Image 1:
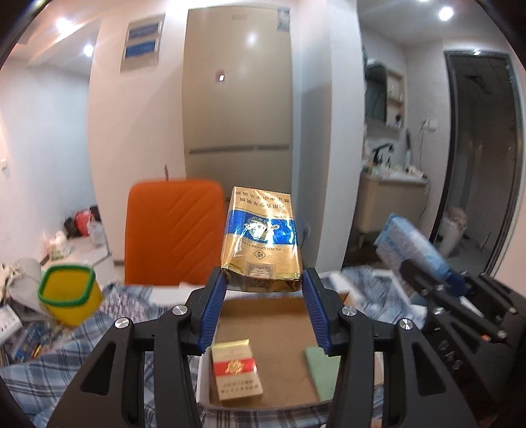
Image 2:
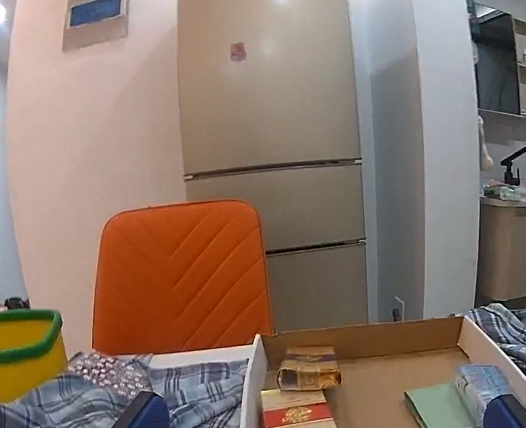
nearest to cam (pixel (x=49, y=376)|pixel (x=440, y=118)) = Pixel (x=49, y=376)
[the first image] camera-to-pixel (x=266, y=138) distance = 0.879 m
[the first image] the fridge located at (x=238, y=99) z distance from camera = 0.779 m
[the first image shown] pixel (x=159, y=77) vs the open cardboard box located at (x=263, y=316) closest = The open cardboard box located at (x=263, y=316)
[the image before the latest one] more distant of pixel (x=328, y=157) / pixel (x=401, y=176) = Pixel (x=401, y=176)
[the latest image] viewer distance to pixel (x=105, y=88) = 1.465 m
